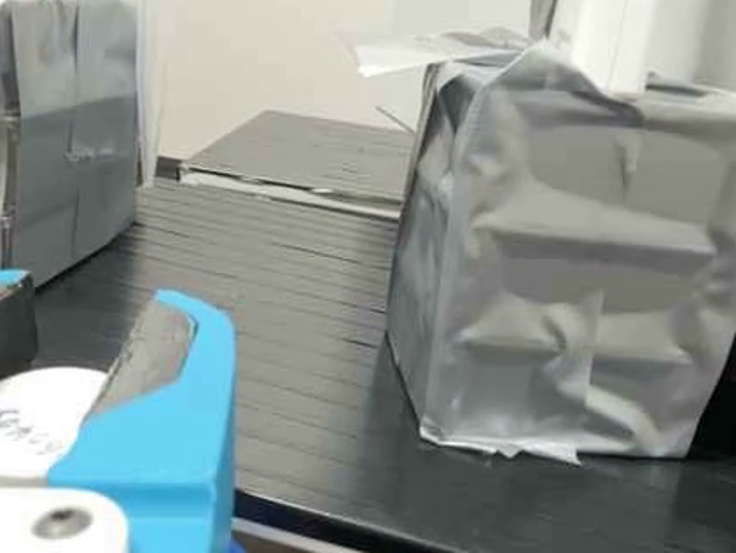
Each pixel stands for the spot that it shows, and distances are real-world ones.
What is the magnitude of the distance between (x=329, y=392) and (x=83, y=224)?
0.138 meters

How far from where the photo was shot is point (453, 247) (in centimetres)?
22.3

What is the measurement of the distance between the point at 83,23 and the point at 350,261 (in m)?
0.165

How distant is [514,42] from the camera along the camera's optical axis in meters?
0.275

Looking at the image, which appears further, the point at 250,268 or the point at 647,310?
the point at 250,268

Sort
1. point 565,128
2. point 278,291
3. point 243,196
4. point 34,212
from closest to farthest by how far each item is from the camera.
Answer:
point 565,128
point 34,212
point 278,291
point 243,196

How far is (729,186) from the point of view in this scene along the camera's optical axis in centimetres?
22.2

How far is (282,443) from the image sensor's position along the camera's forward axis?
0.234 meters

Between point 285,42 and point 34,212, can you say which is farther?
point 285,42

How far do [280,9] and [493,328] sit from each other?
2.897 feet

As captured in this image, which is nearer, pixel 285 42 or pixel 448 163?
pixel 448 163

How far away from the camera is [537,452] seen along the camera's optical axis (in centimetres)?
24.8

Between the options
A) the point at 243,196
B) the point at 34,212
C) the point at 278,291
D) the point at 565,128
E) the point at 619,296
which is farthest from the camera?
the point at 243,196

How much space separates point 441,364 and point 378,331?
0.079m

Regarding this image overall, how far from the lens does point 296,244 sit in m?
0.393

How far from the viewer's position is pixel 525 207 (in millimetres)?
220

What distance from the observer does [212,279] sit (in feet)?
1.108

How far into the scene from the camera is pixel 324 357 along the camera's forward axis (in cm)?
28.6

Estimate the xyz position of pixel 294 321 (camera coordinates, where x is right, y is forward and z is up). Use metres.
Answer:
(-0.030, 0.311, -0.018)

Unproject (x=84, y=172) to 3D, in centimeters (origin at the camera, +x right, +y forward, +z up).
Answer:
(-11.9, 31.0, 4.4)

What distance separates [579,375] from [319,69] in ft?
2.828

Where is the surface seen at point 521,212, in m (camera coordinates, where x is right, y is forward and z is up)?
(0.043, 0.220, 0.018)

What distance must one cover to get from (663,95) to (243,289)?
0.185m
